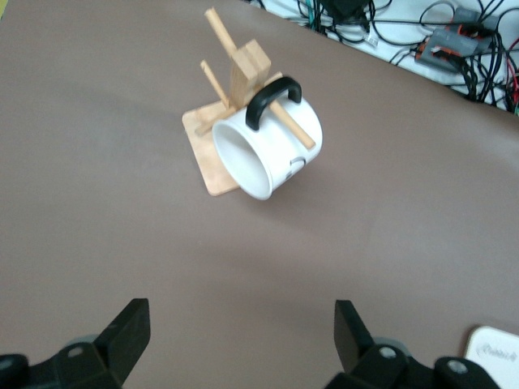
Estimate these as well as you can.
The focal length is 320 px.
For alignment with the white smiley cup at pixel 262,154, how much vertical motion in the tool frame does the gripper need (mm)? Answer: 92 up
In image terms, is the white smiley cup at pixel 262,154 left of the end effector? Return a boolean. Answer: False
How far forward until the jaws are level with the white smiley cup at pixel 262,154 (mm)? Answer: 149
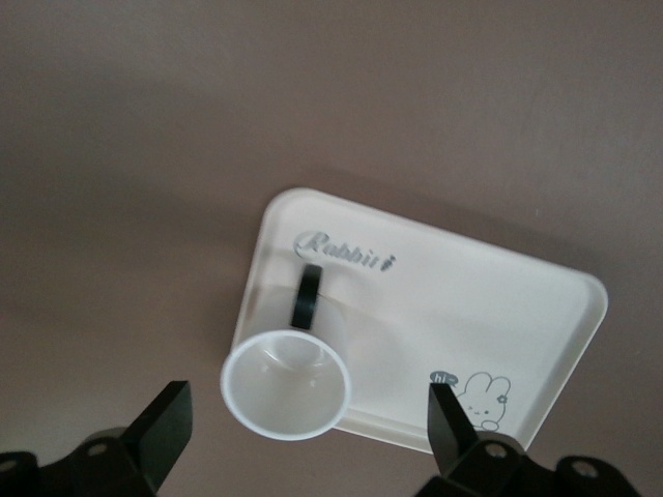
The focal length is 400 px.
In image terms, is the white smiley cup at pixel 286,387 left of the end effector? Return a boolean. Answer: True
How far forward until the jaws are level with the tray at pixel 482,318 (mm)? Answer: 199
